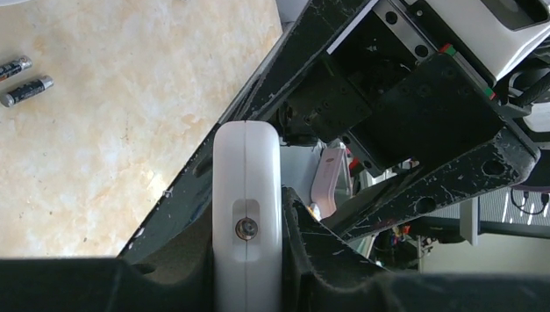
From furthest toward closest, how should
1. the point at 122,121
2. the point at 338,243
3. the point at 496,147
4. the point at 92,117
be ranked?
the point at 122,121, the point at 92,117, the point at 496,147, the point at 338,243

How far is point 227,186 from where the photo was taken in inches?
3.66

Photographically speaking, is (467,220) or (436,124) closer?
(436,124)

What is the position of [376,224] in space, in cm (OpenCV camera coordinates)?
(4.9, 3.3, 18.7)

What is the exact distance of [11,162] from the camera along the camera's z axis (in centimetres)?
27.9

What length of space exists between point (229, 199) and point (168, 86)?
38.9 centimetres

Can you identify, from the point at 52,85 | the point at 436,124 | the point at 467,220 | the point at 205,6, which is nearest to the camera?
the point at 436,124

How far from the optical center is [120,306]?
0.037m

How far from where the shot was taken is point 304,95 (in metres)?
0.220

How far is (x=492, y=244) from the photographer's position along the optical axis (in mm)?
4826

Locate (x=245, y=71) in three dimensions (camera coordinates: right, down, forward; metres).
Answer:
(-0.051, -0.142, 0.635)

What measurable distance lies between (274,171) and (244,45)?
22.34 inches

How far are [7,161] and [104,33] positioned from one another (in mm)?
152

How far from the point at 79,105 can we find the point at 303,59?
249 mm

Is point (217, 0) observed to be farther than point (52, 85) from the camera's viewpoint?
Yes

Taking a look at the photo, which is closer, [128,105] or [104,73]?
[104,73]

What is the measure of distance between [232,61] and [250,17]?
11.1cm

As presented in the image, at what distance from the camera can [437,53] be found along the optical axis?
164 mm

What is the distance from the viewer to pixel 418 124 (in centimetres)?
18.4

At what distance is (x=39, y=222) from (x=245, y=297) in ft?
0.935

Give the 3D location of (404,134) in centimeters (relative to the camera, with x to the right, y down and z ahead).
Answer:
(6.5, -1.1, 19.2)

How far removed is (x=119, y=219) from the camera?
38.5cm

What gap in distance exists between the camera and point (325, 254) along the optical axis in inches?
3.50
